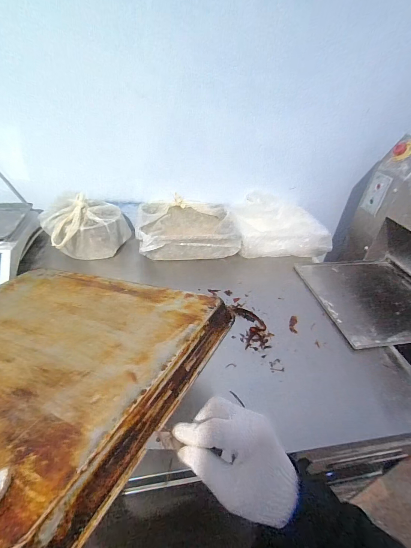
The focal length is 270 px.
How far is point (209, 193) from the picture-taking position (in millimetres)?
1018

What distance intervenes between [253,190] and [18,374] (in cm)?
89.8

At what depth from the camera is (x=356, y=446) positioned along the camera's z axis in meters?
0.540

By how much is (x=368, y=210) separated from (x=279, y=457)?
87.8cm

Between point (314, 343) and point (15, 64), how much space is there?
3.543ft

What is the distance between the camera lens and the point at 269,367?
0.588 metres

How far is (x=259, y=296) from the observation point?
771 millimetres

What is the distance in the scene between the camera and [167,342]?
1.231ft

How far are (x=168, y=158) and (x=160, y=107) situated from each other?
0.153m

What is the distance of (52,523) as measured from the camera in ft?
0.697

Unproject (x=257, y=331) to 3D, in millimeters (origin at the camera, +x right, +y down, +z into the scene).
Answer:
(127, 142, 661)

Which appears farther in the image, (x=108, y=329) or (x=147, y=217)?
(x=147, y=217)

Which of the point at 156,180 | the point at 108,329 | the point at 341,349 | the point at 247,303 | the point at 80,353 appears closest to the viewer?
the point at 80,353

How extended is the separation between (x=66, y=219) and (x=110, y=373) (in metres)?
0.583

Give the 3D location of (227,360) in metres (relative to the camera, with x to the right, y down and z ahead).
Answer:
(0.047, 0.189, 0.589)

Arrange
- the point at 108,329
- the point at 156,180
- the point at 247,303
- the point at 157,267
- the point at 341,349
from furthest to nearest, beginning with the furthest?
1. the point at 156,180
2. the point at 157,267
3. the point at 247,303
4. the point at 341,349
5. the point at 108,329

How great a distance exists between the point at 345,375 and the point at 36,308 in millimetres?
652

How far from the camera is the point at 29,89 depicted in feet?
2.548

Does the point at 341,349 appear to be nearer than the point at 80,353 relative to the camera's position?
No

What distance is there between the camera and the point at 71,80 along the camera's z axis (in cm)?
79.1

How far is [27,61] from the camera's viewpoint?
2.443 feet

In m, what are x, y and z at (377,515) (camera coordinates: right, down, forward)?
(0.670, 0.943, 1.052)

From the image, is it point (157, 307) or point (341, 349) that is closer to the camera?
point (157, 307)
